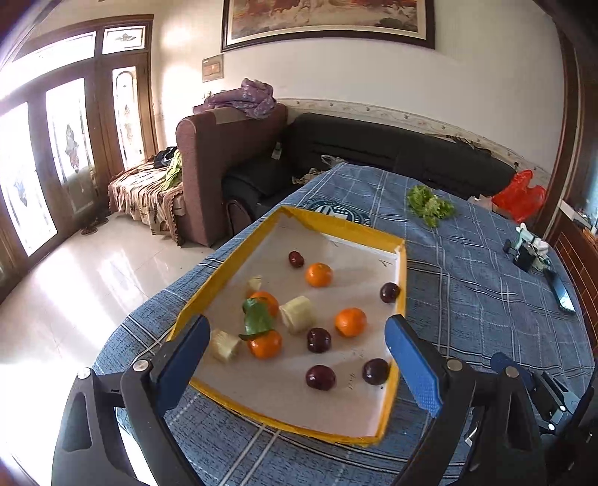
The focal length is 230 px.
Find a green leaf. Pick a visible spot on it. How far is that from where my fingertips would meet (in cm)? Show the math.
Where the fingertips would meet: at (297, 311), depth ≈ 13.1 cm
Green leaf: at (258, 319), depth ≈ 22.8 cm
Forward = object depth - fingertip depth = 22.8 - 13.1 = 9.7 cm
Right of the fingertips ≈ -4.0 cm
Down from the fingertips ≈ 3.6 cm
Total distance = sqrt(forward^2 + right^2 + down^2) = sqrt(9.7^2 + (-4.0)^2 + 3.6^2) = 11.1 cm
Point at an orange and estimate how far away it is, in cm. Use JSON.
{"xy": [350, 321], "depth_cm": 24.3}
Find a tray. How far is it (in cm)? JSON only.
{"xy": [268, 392], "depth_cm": 19.9}
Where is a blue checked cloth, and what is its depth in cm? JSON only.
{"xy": [472, 303], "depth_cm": 29.2}
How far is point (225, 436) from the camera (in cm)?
15.0
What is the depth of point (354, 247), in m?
0.391
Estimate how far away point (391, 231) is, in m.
0.439
